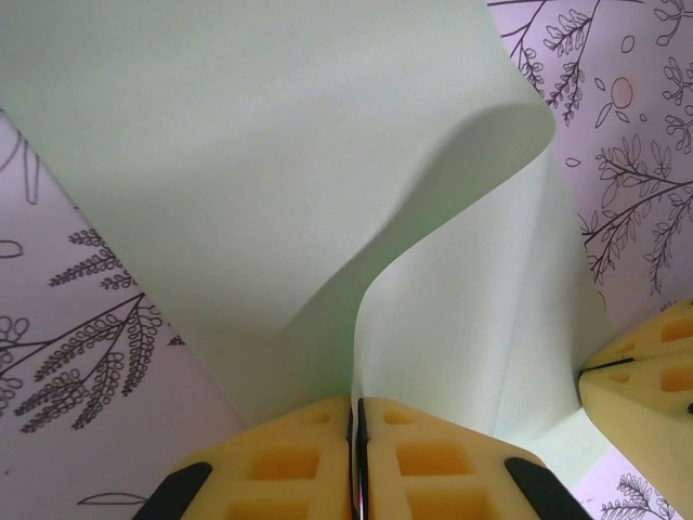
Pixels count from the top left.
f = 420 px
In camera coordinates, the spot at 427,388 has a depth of 103 mm.
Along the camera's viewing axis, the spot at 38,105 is 68 mm out.
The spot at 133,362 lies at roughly 77 mm from the camera.
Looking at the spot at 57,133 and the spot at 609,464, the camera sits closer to the spot at 57,133.
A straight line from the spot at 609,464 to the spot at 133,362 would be 143 mm long.
